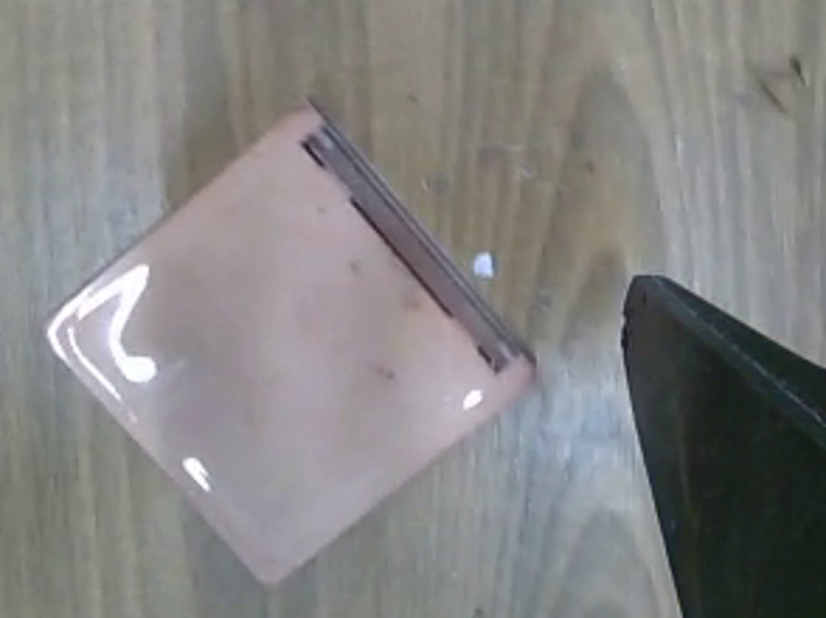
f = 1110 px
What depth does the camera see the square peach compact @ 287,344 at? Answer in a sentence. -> The square peach compact @ 287,344 is at a depth of 8.1 inches.
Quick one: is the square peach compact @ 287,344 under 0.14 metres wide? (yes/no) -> Yes.
